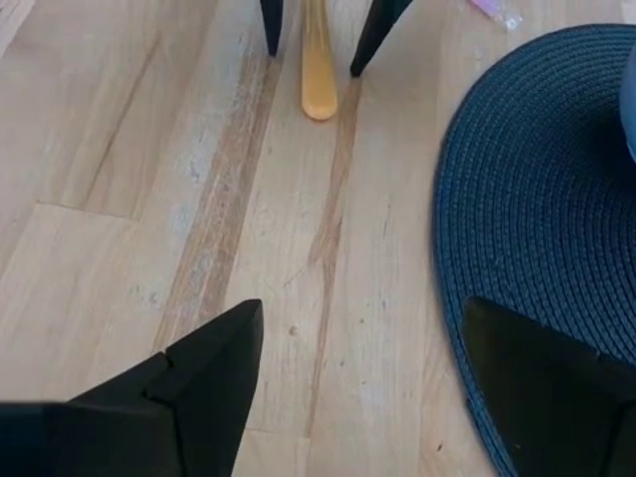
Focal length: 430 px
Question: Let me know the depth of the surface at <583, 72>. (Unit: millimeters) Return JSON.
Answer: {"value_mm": 283}

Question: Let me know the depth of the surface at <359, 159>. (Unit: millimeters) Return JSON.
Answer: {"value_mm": 231}

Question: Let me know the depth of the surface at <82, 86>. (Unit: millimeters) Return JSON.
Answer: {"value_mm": 221}

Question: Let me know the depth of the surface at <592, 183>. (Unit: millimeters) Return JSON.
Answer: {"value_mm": 247}

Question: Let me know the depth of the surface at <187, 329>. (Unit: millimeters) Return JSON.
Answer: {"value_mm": 184}

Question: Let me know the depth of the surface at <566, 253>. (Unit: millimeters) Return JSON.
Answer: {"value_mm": 226}

